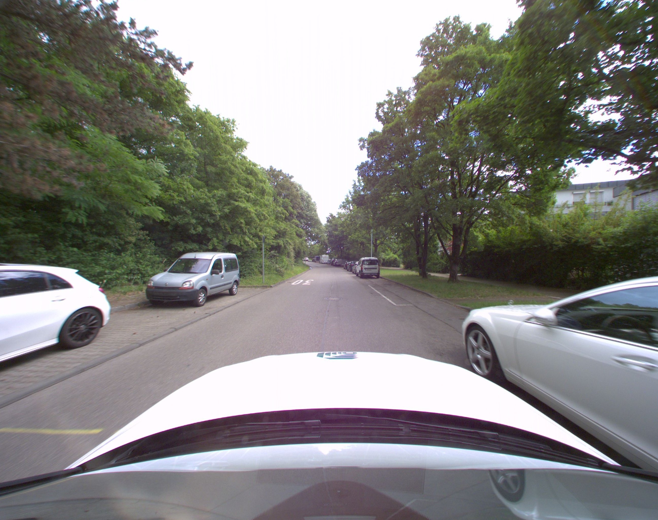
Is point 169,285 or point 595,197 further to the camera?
point 595,197

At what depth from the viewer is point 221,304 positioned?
8.35 m

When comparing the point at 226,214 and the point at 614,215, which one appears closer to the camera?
the point at 614,215

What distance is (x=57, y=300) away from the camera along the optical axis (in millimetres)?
3831

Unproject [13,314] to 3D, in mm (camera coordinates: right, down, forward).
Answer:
(-4284, 735, 3296)

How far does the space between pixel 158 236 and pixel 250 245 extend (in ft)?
15.8

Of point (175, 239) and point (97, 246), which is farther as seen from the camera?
point (175, 239)

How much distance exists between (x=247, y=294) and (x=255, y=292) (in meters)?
0.62

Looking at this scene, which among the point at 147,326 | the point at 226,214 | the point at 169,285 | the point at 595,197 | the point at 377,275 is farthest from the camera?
the point at 377,275

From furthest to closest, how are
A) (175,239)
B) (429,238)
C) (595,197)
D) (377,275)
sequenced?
1. (377,275)
2. (429,238)
3. (175,239)
4. (595,197)

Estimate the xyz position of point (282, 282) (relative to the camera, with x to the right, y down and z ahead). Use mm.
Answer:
(-3484, 1606, 16787)

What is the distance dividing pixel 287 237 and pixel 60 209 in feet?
51.0

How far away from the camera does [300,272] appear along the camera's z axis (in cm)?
2827

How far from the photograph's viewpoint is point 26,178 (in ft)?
17.8

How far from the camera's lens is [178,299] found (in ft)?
24.5

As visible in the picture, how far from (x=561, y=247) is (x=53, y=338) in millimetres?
17075

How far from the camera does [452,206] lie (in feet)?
31.9

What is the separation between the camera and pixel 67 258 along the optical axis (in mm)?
7870

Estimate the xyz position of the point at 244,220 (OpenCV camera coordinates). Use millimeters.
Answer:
(-5546, -2346, 15293)

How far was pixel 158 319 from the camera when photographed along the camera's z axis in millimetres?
6181

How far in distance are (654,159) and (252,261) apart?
16970 millimetres

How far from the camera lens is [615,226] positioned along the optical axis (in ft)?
34.4

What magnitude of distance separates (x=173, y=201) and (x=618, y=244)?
18645mm
